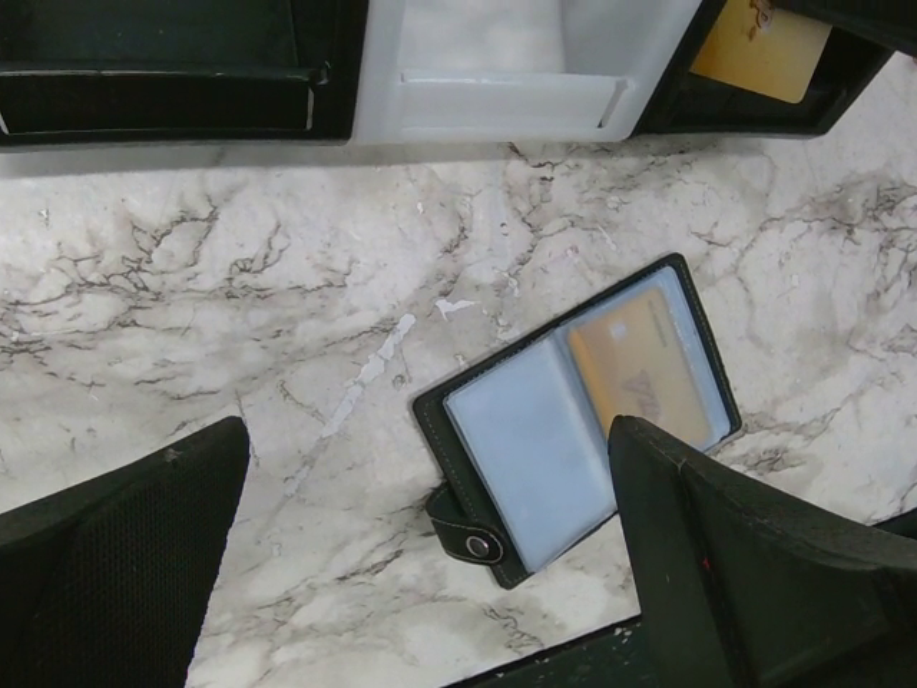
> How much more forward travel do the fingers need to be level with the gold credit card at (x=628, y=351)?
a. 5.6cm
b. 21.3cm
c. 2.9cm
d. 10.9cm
d
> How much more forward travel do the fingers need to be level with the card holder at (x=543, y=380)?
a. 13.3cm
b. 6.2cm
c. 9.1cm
c
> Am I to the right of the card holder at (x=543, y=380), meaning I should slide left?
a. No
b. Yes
a
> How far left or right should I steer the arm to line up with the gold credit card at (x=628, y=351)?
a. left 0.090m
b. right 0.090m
b
